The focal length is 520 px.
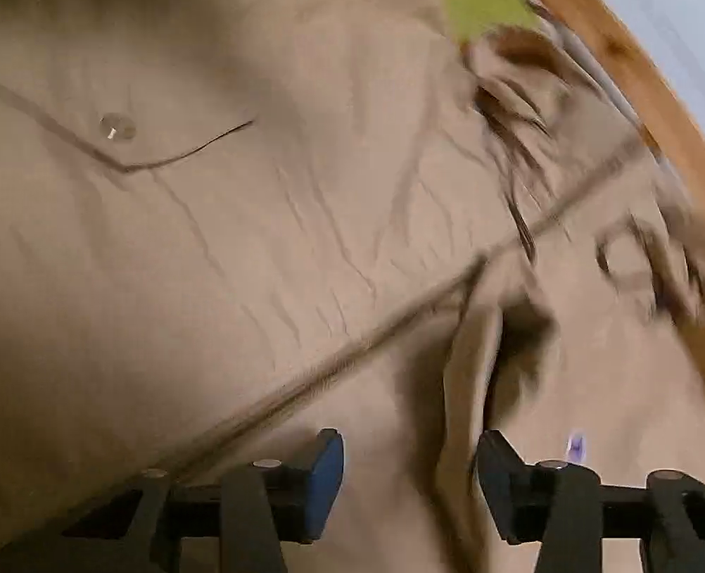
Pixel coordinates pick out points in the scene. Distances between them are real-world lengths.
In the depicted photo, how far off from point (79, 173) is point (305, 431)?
4.64 inches

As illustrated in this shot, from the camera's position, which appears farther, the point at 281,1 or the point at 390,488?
the point at 281,1

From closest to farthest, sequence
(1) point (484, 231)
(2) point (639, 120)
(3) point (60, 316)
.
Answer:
(3) point (60, 316), (1) point (484, 231), (2) point (639, 120)

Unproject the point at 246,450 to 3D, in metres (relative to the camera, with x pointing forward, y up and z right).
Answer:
(0.154, -0.050, -0.033)

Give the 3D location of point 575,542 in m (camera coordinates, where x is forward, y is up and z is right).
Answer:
(0.063, -0.036, 0.031)

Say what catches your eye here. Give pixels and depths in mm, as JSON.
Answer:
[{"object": "jacket", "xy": [159, 254], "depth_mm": 170}, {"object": "snap", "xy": [117, 127], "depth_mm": 178}]

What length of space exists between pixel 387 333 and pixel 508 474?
14.1 cm

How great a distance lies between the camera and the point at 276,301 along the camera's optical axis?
7.91 inches

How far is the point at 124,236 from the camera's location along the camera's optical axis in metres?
0.162

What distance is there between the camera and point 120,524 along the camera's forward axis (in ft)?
0.252

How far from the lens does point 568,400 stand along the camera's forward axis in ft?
0.974

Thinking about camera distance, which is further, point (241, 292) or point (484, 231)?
point (484, 231)

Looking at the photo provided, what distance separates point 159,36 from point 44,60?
0.223 feet

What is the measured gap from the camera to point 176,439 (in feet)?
0.460

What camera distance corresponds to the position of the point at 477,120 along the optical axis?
0.382 meters

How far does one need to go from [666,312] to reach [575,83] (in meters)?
0.210

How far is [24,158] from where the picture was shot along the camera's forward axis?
0.457 feet

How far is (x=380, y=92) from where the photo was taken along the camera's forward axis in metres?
0.326
